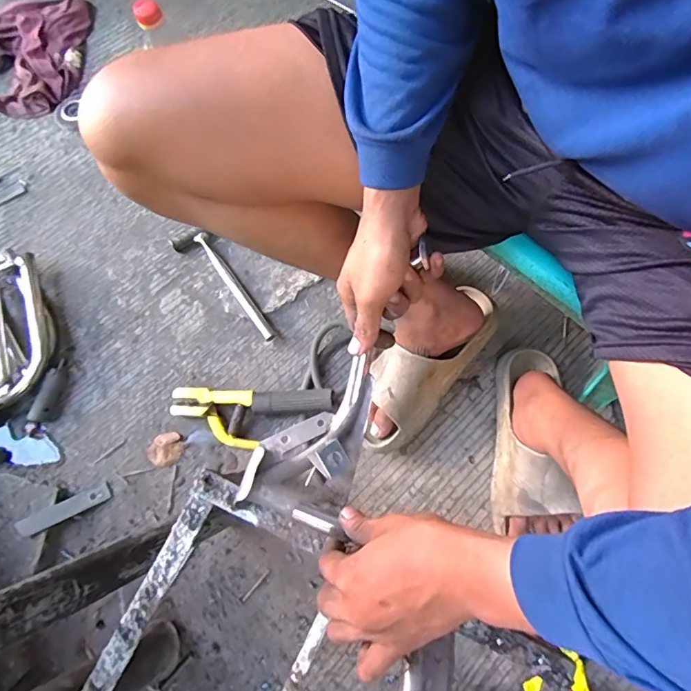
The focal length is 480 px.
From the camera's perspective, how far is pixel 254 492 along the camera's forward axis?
17.21 inches

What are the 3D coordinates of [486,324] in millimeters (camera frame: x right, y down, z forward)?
(215, -34, 709)

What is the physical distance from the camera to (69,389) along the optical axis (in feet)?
2.631

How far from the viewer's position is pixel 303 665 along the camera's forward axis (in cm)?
43.2

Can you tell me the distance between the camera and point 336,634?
369mm

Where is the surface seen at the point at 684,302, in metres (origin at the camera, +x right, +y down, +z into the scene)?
(0.249, -0.032, 0.331)

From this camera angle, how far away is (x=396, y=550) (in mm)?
339

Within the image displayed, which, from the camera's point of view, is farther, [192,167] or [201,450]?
[201,450]

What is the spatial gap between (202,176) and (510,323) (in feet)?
1.812

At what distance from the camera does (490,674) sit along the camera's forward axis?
2.192ft

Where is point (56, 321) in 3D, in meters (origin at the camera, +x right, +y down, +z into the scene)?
(-0.484, -0.046, 0.845)

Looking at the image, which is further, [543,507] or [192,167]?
[543,507]

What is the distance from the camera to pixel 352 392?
0.472 metres

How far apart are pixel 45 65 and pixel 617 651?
1226 mm

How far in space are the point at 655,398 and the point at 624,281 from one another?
0.308ft

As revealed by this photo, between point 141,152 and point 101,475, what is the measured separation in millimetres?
543

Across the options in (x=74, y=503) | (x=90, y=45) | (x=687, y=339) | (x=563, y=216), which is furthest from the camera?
(x=90, y=45)

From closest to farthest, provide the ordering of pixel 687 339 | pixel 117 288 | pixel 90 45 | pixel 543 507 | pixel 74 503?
pixel 687 339, pixel 543 507, pixel 74 503, pixel 117 288, pixel 90 45

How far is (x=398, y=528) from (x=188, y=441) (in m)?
0.502

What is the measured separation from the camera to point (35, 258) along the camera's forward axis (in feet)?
2.824

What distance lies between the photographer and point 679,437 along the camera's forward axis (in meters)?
0.315

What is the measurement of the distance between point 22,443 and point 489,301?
29.66 inches

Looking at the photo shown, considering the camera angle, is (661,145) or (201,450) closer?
(661,145)
